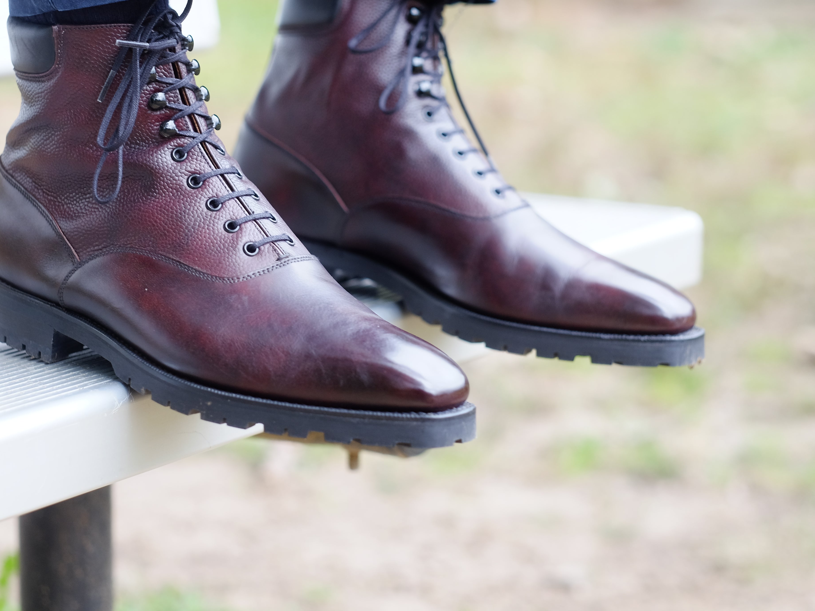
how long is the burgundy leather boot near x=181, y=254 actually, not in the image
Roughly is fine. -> about 33 cm
